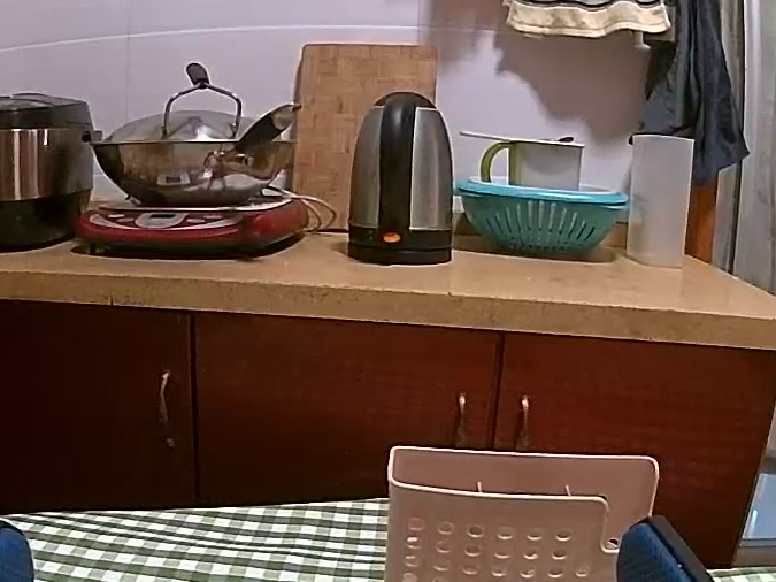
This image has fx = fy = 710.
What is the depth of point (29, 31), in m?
1.346
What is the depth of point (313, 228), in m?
1.251
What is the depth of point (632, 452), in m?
0.793
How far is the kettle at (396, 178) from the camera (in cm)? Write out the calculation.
Physical size ≈ 13.8 cm
Edge pixels: (352, 178), (452, 178)
Apparent size = 452 - 352 = 100 px
Depth = focal length * physical size / apparent size = 710 * 13.8 / 100 = 98.0 cm
